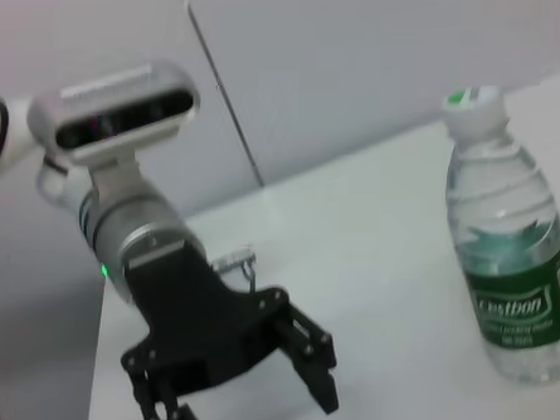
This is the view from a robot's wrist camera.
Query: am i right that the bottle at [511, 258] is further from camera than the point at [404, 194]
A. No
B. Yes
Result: A.
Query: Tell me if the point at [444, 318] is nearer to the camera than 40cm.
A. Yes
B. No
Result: B.
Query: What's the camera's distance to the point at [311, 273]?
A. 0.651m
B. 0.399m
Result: A.
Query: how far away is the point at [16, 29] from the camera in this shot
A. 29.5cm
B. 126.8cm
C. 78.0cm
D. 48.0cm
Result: C.
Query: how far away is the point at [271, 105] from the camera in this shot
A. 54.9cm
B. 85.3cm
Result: B.
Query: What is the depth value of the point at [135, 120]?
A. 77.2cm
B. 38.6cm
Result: B.
